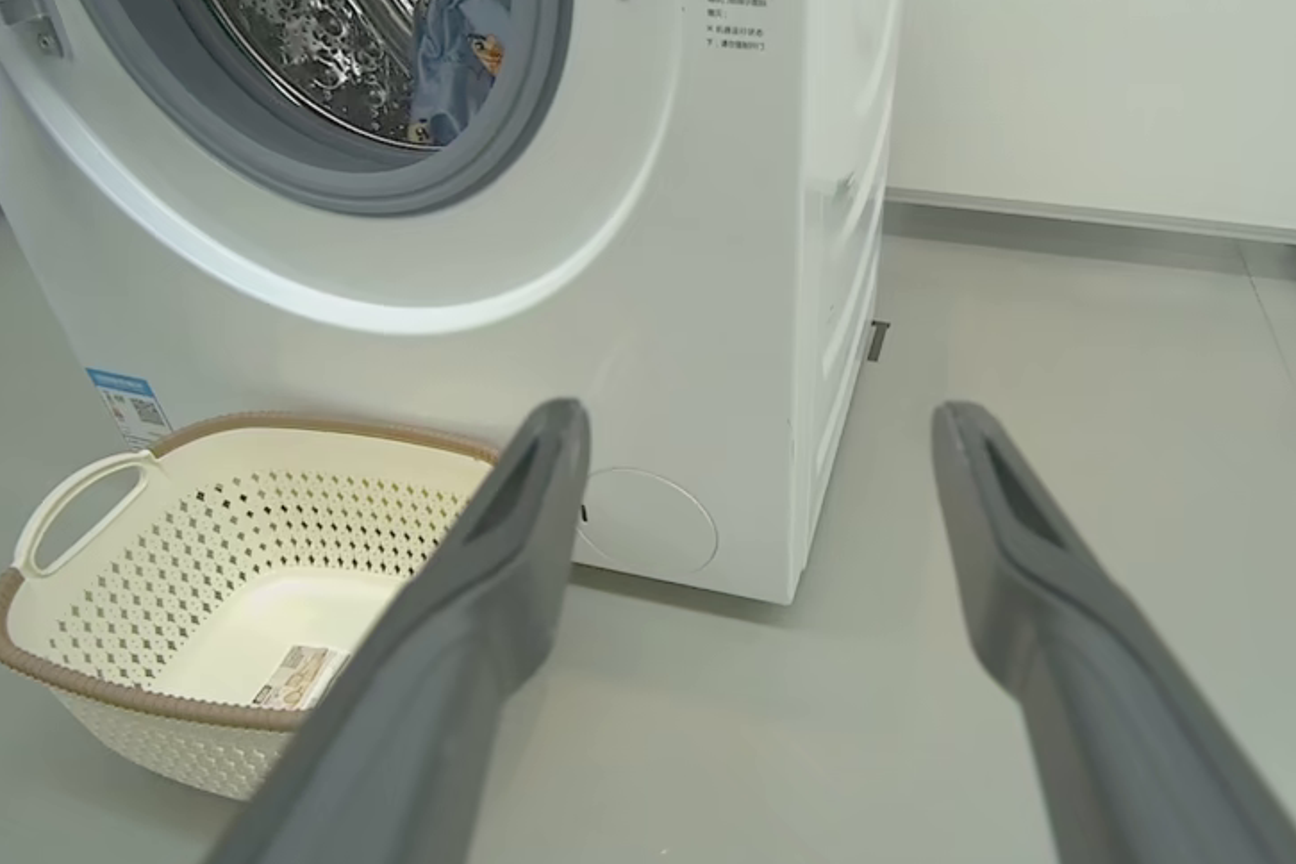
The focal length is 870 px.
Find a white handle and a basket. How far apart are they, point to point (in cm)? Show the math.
White handle: at (120, 461), depth ≈ 58.6 cm
Basket: at (191, 622), depth ≈ 64.2 cm
Gap in the image plane ≈ 12.4 cm
Depth gap = 64.2 - 58.6 = 5.6 cm
Distance = sqrt(gap in the image plane^2 + depth gap^2) = sqrt(12.4^2 + 5.6^2) = 13.6 cm
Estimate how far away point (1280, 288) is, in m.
1.099
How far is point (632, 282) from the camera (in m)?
0.517
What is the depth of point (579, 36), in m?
0.459
